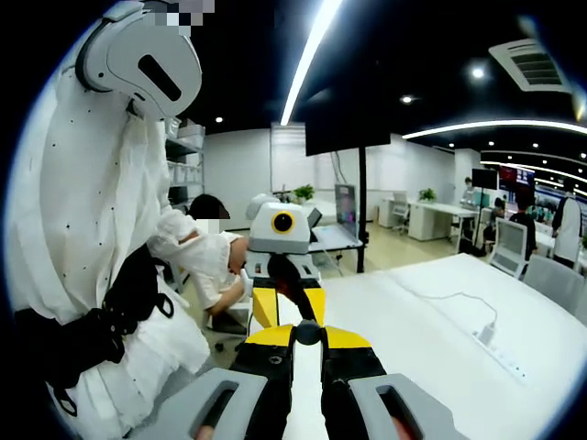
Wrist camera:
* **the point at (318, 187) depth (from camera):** 15.3 feet
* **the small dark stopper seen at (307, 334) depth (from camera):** 0.4 feet
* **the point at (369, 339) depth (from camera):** 1.4 feet
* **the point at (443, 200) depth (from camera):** 16.5 feet
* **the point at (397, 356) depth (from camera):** 1.1 feet
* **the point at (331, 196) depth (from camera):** 15.4 feet
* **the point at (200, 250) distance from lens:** 1.0 feet
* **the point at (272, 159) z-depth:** 14.2 feet
